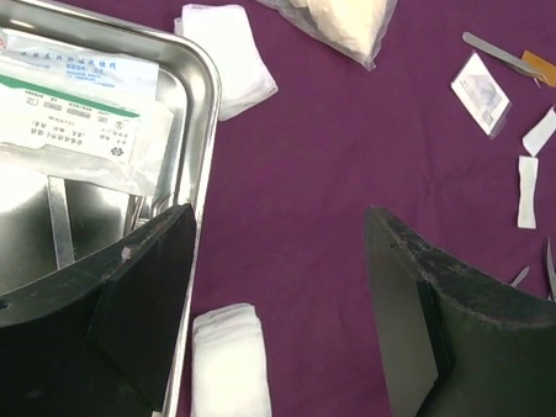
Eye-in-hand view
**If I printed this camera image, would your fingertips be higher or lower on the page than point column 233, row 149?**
Lower.

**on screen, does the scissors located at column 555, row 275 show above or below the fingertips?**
Below.

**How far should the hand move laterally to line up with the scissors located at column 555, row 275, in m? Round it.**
Right by 0.27 metres.

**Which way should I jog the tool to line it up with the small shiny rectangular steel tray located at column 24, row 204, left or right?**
Left.

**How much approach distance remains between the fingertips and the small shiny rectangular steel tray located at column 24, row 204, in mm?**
72 millimetres.

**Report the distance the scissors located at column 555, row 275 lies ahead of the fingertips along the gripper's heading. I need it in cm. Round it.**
14 centimetres.

